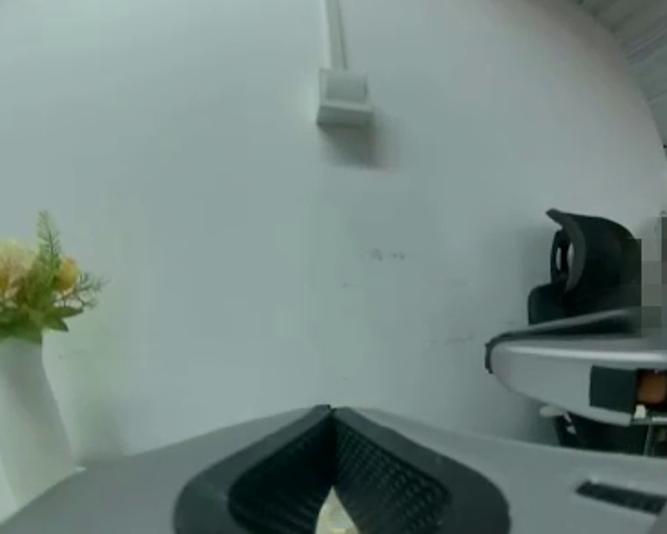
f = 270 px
Which object lies further away from the lens, the point at (420,179) or the point at (184,124)?
(A) the point at (420,179) (B) the point at (184,124)
=> A
Which object lies further away from the lens, the point at (350,336) or the point at (516,106)?
(A) the point at (350,336) (B) the point at (516,106)
=> B
From the camera, how far is the point at (339,210)?
(A) 0.24 m (B) 0.14 m (C) 0.41 m
=> C
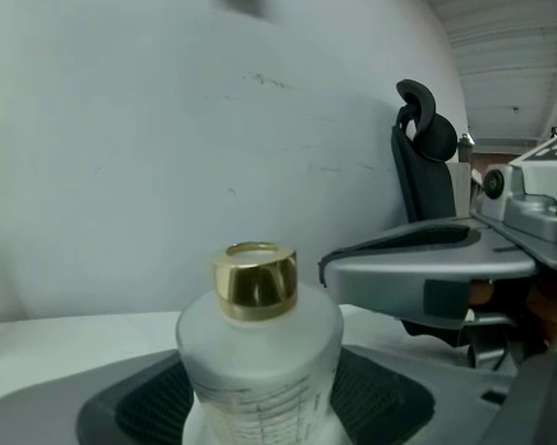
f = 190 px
Which object lies further away from the lens, the point at (300,150) or the point at (137,215)?
(A) the point at (137,215) (B) the point at (300,150)
=> B
From the camera, how far is the point at (170,193)?
(A) 0.37 m (B) 0.23 m (C) 0.14 m
=> B
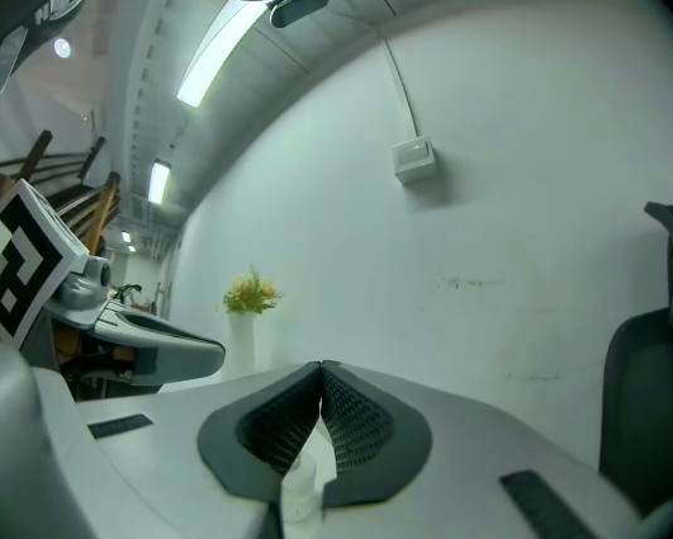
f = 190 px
Which object lies further away from the lens, the point at (410,345) or the point at (328,303)?
(A) the point at (328,303) (B) the point at (410,345)
=> A
From the camera, how far is the point at (426,311)?
(A) 0.22 m (B) 0.32 m (C) 0.15 m (D) 0.47 m
=> B
